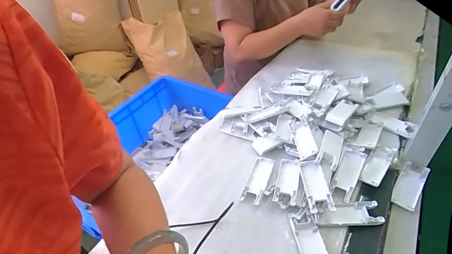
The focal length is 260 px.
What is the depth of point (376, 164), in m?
0.50
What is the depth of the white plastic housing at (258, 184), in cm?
50.6
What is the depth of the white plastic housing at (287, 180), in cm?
48.9
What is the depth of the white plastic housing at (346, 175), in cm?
49.1
